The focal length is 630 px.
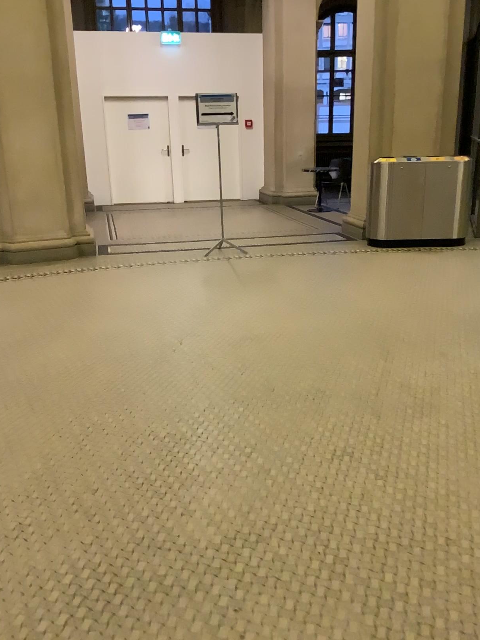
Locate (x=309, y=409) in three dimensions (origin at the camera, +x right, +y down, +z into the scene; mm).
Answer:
(352, 452, 3168)

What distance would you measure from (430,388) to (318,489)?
3.87 feet

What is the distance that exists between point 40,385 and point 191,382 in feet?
2.74

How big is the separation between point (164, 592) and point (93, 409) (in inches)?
56.4

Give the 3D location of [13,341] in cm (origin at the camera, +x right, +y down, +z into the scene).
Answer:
(-152, 14, 426)

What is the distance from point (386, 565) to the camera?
2023 mm

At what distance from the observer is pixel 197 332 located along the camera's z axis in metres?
4.35

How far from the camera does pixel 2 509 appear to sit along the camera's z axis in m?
2.40

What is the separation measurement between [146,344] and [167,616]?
2433 millimetres

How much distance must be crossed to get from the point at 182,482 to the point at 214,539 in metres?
0.40

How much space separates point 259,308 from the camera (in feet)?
15.9

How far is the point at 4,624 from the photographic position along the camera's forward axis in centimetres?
183

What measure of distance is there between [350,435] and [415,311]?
6.82 ft

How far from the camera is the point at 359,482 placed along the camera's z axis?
251 centimetres

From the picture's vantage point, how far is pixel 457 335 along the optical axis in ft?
13.8

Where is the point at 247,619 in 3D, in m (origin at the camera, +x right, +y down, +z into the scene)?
(0.02, 0.87, 1.83)

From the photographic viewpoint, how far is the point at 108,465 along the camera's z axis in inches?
106

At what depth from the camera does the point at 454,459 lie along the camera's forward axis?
2657mm
